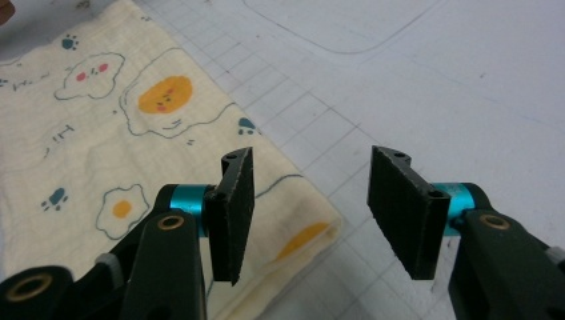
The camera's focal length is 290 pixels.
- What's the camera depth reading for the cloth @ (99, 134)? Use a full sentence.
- The picture puts the cloth @ (99, 134) at a depth of 192 mm.
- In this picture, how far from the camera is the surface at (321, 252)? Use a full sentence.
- The depth of the surface at (321, 252) is 123 mm.
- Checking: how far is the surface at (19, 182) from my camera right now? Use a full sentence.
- Looking through the camera, the surface at (19, 182) is about 183 mm away.
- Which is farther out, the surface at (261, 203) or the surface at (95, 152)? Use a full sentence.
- When the surface at (261, 203) and the surface at (95, 152) are compared by camera distance, the farther is the surface at (95, 152).
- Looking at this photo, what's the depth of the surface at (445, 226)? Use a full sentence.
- The picture puts the surface at (445, 226) at a depth of 73 mm.
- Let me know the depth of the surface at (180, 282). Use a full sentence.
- Relative to the camera, the surface at (180, 282) sits at a depth of 50 mm.
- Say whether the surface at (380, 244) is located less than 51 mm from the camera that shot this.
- Nope
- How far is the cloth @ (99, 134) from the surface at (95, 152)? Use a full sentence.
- The distance separating the cloth @ (99, 134) and the surface at (95, 152) is roughly 16 mm.
